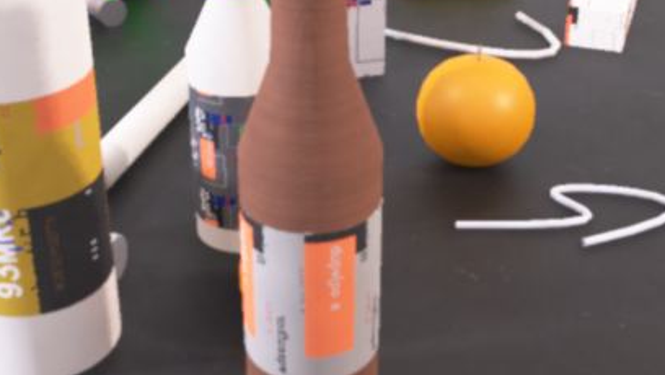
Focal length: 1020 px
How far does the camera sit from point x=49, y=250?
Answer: 471 millimetres
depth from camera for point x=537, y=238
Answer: 617 millimetres
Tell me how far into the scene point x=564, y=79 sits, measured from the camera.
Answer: 822 millimetres
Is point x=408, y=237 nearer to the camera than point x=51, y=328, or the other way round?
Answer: point x=51, y=328
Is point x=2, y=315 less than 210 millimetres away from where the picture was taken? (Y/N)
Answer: N
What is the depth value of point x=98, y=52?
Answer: 868 millimetres
